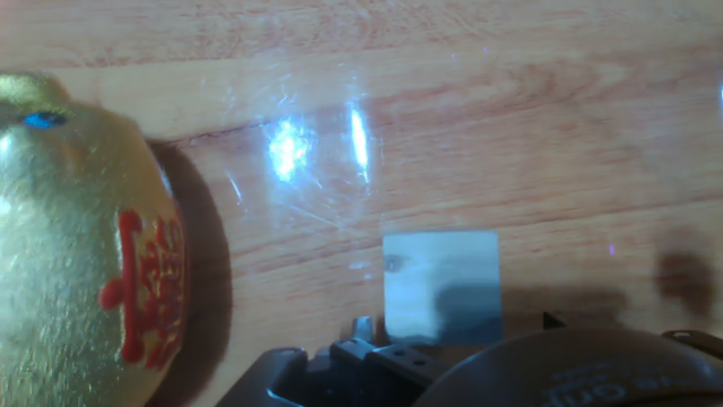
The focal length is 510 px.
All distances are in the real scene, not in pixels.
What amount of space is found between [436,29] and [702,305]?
0.199 meters

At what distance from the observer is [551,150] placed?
267mm

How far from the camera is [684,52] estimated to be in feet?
0.869

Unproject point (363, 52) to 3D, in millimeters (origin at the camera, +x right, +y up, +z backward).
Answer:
(-3, 81, -272)

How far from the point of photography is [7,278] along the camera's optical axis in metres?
0.161

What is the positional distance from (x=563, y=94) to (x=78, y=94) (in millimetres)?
258

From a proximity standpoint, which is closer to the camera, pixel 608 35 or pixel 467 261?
pixel 467 261

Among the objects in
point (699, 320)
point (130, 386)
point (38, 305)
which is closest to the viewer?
point (38, 305)

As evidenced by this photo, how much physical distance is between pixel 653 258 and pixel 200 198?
23.9 cm

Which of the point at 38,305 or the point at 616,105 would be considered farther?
the point at 616,105

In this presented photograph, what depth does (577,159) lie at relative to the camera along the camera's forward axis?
0.876ft

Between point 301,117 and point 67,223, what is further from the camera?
point 301,117

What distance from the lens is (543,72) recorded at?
26.8 cm

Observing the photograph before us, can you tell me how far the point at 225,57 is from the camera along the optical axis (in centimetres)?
27.4

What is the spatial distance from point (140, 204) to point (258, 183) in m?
0.079

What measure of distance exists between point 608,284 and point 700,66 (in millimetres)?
123

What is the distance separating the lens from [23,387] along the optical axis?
0.538 feet

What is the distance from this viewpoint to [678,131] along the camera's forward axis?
0.870ft

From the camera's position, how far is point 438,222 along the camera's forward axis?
10.59 inches

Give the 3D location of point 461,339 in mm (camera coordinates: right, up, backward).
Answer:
(40, -58, -221)

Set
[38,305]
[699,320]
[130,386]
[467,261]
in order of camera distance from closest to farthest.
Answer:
[38,305]
[130,386]
[467,261]
[699,320]

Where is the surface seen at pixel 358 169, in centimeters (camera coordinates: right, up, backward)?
(-0.5, 1.9, -27.1)

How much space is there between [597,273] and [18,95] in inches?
10.88
